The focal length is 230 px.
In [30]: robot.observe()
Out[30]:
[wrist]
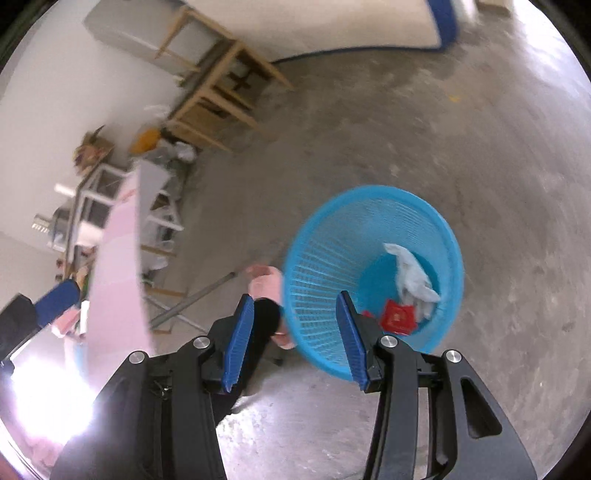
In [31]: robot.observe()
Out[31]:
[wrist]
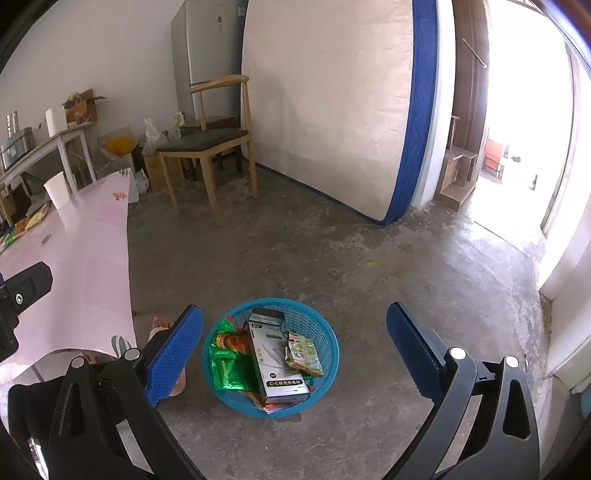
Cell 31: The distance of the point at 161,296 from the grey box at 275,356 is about 585 mm.
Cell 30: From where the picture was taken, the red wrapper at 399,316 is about 349 mm away.
